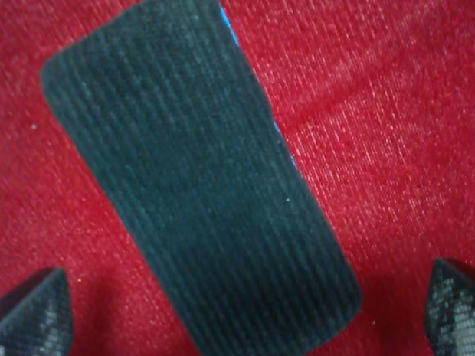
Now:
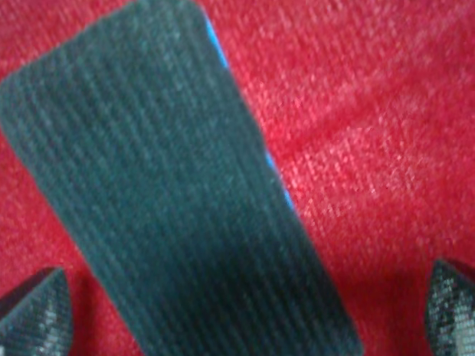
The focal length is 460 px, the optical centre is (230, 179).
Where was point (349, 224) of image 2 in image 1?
[348, 188]
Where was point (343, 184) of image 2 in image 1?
[342, 152]
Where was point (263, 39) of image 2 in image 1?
[268, 24]
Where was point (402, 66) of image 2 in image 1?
[391, 46]
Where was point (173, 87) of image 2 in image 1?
[194, 61]
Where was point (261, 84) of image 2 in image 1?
[268, 64]
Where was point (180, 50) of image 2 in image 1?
[199, 29]
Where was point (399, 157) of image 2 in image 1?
[391, 127]
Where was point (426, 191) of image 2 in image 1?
[416, 157]
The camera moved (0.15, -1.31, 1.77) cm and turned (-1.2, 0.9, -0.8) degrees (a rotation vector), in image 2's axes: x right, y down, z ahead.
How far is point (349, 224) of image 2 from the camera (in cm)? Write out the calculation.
Same point in image 1: (348, 188)
Lens distortion: small
With the camera's turn undone = (348, 188) rotated by (1.2, -0.9, 0.8) degrees = (340, 180)
Shift in y = 180 - 224 = -44 px
Pixels from centre = 180 - 179 = 1 px
Depth = (focal length * move down - pixels from centre * move ahead) / shift = (460 * (-1.31) - 1 * 1.77) / (-44) = (-602.6 - 1.77) / (-44) = -604.37 / (-44) = 13.7 cm
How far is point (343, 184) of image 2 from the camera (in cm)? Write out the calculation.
Same point in image 1: (342, 152)
Lens distortion: small
With the camera's turn undone = (342, 152) rotated by (1.2, -0.9, 0.8) degrees = (335, 144)
Shift in y = 144 - 184 = -40 px
Pixels from centre = 144 - 179 = -35 px
Depth = (focal length * move down - pixels from centre * move ahead) / shift = (460 * (-1.31) - (-35) * 1.77) / (-40) = (-602.6 - (-61.95)) / (-40) = -540.65 / (-40) = 13.5 cm
